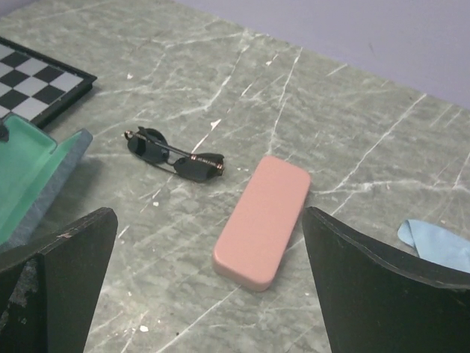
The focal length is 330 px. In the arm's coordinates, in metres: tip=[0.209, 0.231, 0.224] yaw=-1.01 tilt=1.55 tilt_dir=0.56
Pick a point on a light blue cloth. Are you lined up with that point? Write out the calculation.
Light blue cloth: pixel (442, 247)
Going straight down, the gripper lands at: (201, 329)
Gap right in the picture ≈ 0.283 m
Gap up in the picture ≈ 0.090 m
Picture right, in the arm's axes = (cos(yaw), sin(yaw)) = (cos(-1.01), sin(-1.01)) = (0.532, -0.847)
Picture up, in the arm's axes = (-sin(yaw), cos(yaw)) = (0.847, 0.532)
Move = gap right × picture right + gap up × picture up = 0.283 × (0.532, -0.847) + 0.090 × (0.847, 0.532) = (0.227, -0.192) m
Goal = tip + move = (0.209, 0.231) + (0.227, -0.192) = (0.436, 0.039) m
Length of the move = √(0.227² + (-0.192)²) = 0.297 m
Lined up (within 0.02 m)? 0.297 ≥ 0.02, so no
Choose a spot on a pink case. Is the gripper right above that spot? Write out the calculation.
Pink case: pixel (251, 244)
Going straight down, the gripper lands at: (201, 329)
Gap right in the picture ≈ 0.050 m
Gap up in the picture ≈ 0.077 m
Picture right, in the arm's axes = (cos(yaw), sin(yaw)) = (cos(-1.01), sin(-1.01)) = (0.532, -0.847)
Picture up, in the arm's axes = (-sin(yaw), cos(yaw)) = (0.847, 0.532)
Move = gap right × picture right + gap up × picture up = 0.050 × (0.532, -0.847) + 0.077 × (0.847, 0.532) = (0.092, -0.001) m
Goal = tip + move = (0.209, 0.231) + (0.092, -0.001) = (0.301, 0.230) m
Length of the move = √(0.092² + (-0.001)²) = 0.092 m
Lined up (within 0.02 m)? 0.092 ≥ 0.02, so no
